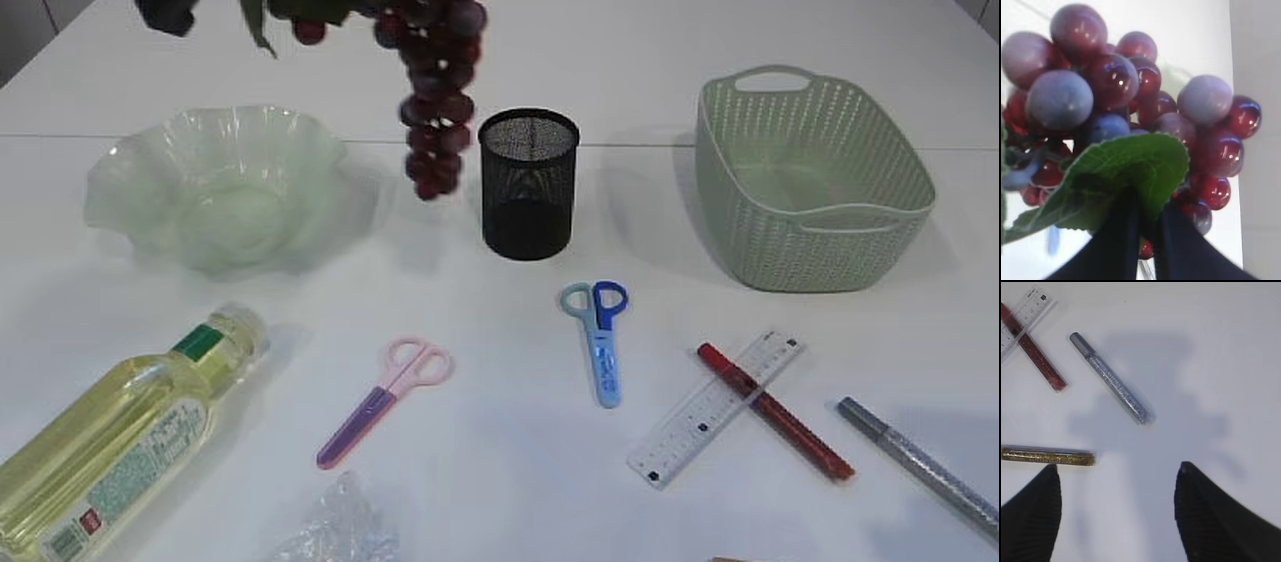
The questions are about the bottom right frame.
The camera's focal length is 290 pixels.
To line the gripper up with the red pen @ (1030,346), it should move 9.1 centimeters left and 0.6 centimeters up.
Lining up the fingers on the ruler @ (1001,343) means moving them 12.6 centimeters left and 0.8 centimeters up.
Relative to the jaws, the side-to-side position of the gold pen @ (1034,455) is 8.3 centimeters left.
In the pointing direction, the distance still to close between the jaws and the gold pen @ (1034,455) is 15.6 centimeters.
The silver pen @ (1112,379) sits 19.3 centimeters from the gripper's fingertips.
